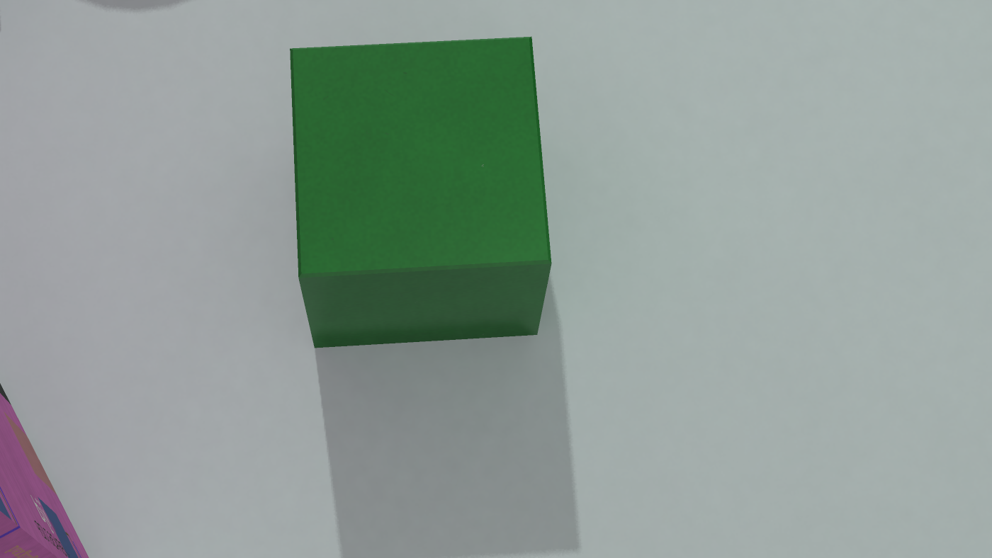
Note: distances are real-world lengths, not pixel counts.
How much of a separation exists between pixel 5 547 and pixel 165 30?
131 mm

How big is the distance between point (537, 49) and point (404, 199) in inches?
2.67

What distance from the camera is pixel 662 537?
0.31 m

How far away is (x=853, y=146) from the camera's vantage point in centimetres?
33.4

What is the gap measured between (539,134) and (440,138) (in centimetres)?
1.7

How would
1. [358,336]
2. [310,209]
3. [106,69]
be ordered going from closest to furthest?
[310,209], [358,336], [106,69]

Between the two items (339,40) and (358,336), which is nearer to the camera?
(358,336)

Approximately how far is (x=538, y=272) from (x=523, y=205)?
1.1cm

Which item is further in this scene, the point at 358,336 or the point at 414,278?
the point at 358,336

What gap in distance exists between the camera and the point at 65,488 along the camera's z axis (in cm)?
30.7

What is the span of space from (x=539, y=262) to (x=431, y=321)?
33 mm

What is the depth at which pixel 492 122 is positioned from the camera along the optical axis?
0.29 metres

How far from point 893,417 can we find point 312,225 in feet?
0.38

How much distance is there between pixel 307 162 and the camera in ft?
0.93

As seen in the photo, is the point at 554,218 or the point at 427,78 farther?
the point at 554,218

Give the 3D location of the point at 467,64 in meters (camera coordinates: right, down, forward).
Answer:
(-0.005, -0.036, 0.291)

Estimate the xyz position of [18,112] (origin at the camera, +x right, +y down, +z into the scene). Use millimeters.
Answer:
(-92, -32, 330)

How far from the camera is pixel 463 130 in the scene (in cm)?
28.7

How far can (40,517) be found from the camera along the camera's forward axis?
263 mm

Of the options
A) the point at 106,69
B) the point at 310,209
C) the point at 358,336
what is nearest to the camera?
the point at 310,209

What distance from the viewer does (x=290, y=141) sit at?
0.33 meters

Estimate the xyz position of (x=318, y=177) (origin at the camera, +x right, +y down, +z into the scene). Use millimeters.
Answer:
(-29, -17, 284)

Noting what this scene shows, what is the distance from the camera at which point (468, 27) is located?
339 millimetres
